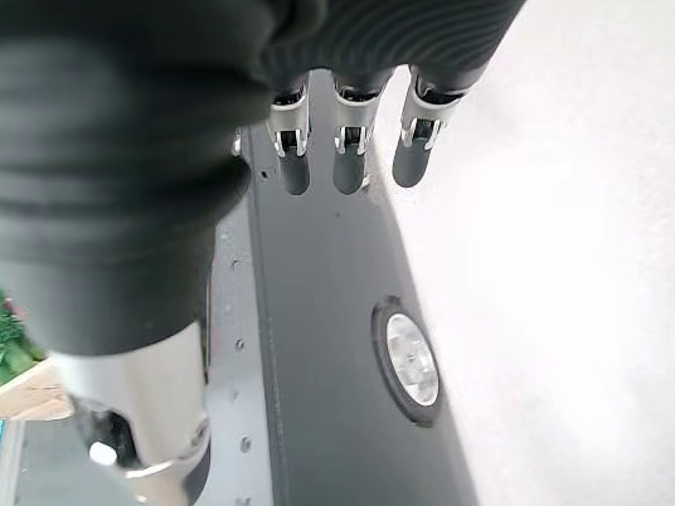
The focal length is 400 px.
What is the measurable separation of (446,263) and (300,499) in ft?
1.707

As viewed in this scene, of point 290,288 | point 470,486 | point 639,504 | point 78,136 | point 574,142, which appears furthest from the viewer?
point 574,142

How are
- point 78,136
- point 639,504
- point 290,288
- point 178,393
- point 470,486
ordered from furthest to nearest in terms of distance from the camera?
1. point 470,486
2. point 639,504
3. point 290,288
4. point 178,393
5. point 78,136

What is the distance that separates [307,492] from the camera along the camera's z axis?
12.67 inches

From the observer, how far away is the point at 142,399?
0.064 meters

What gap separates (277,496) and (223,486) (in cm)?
5.7

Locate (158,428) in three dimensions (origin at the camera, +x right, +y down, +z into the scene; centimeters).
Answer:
(-3.3, 3.2, 6.8)

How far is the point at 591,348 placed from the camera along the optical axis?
1.895 feet

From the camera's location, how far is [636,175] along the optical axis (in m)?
0.625

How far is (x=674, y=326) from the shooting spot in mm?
539

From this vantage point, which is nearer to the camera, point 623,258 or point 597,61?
point 623,258

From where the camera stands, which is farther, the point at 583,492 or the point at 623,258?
the point at 623,258

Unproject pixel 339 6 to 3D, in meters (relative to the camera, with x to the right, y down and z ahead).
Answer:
(0.000, -0.042, 0.073)

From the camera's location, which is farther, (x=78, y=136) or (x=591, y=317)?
(x=591, y=317)

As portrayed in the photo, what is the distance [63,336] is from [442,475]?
0.591 meters

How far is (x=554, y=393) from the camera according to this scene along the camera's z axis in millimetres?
580

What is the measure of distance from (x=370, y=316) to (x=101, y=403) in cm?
52.0

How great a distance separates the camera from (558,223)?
663 mm

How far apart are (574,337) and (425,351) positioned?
0.674ft

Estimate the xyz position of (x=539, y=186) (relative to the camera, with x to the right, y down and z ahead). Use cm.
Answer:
(32.5, -10.5, 70.0)

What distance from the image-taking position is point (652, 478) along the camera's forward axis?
0.492 m

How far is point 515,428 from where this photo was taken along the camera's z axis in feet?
1.929

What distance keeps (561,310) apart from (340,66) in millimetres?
630
